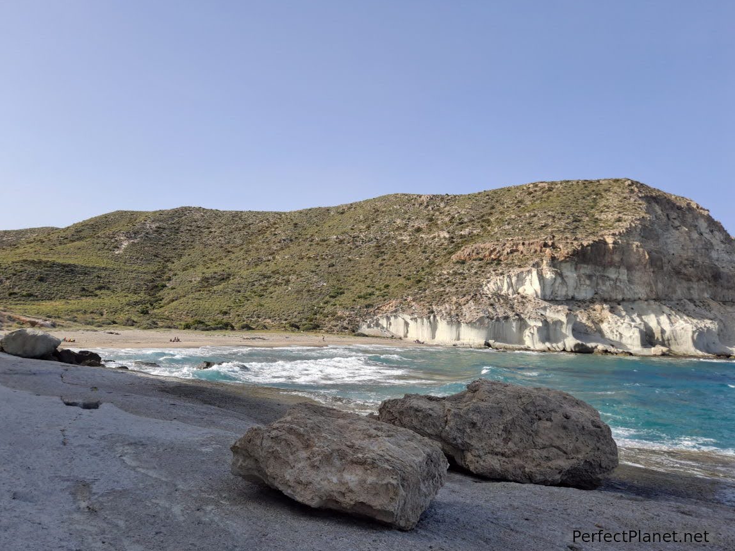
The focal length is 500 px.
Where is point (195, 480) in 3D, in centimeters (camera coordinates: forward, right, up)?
(544, -188, -224)

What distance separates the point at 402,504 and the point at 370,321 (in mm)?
46756

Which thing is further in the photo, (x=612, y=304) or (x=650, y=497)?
(x=612, y=304)

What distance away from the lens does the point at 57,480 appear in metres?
4.79

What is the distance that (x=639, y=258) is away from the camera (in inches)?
2014

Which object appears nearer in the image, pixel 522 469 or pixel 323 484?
pixel 323 484

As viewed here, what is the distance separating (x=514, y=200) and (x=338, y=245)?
24.7m

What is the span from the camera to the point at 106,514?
13.8 ft

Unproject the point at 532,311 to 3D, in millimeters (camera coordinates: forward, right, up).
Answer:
(48311, 15806, -3471)

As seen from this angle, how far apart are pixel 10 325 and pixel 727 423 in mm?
36032

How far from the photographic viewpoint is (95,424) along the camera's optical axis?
6.92 metres

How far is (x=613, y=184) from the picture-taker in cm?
6554

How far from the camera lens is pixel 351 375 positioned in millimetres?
22917

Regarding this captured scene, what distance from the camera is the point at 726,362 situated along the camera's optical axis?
4464 centimetres

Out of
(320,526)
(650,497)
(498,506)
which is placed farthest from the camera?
(650,497)

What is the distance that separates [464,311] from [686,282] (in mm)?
25162

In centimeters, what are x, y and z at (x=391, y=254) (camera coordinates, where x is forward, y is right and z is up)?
(6500, 313, 277)

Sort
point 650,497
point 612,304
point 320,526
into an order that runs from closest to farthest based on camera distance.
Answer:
1. point 320,526
2. point 650,497
3. point 612,304

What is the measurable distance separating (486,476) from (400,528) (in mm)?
3897

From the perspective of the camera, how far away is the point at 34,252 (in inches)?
2712

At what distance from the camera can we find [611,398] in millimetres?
19861

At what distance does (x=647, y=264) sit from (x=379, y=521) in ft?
178

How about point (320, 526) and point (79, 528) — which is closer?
point (79, 528)
